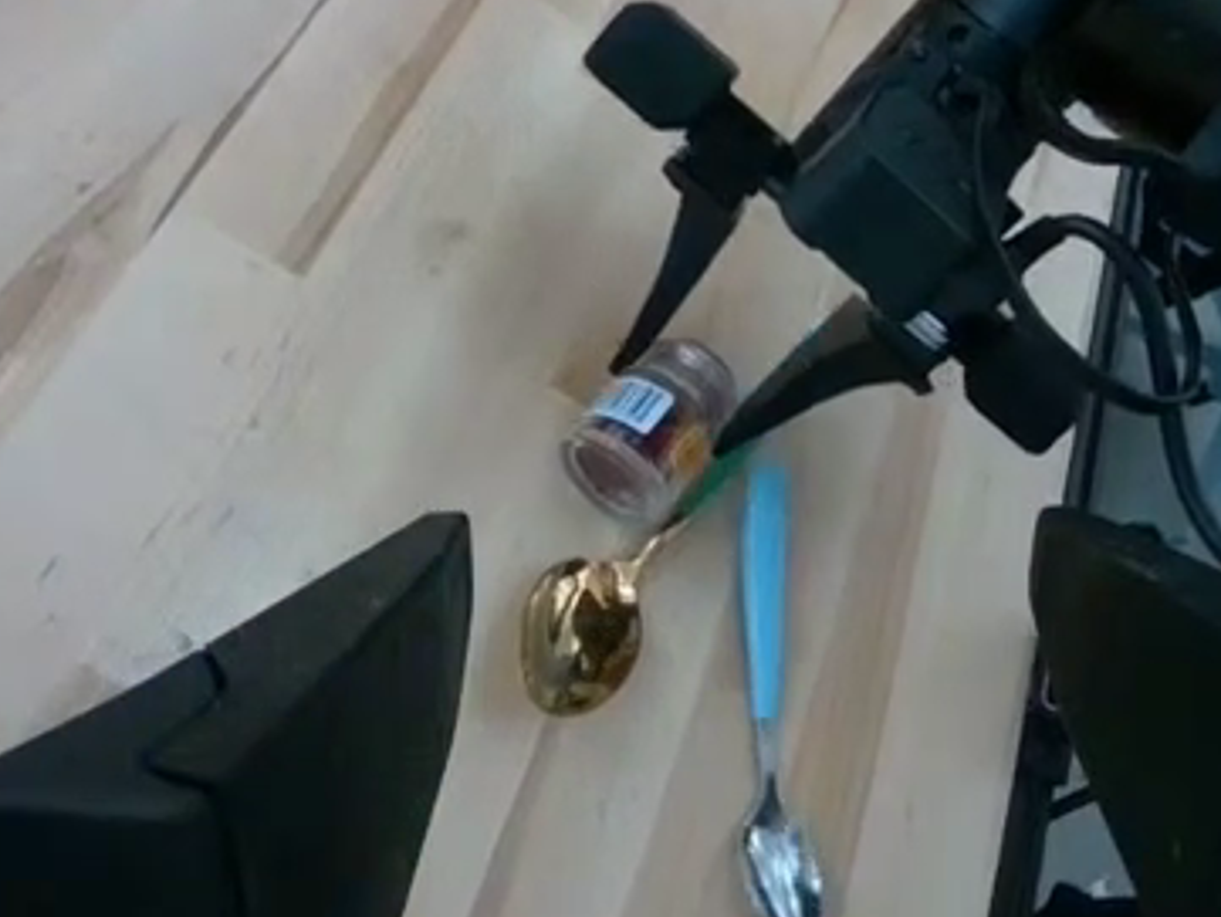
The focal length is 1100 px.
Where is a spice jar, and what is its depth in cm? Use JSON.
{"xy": [637, 441], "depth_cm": 34.2}
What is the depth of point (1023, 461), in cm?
47.4
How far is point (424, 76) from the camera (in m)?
0.391
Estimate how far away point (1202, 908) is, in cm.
8.0
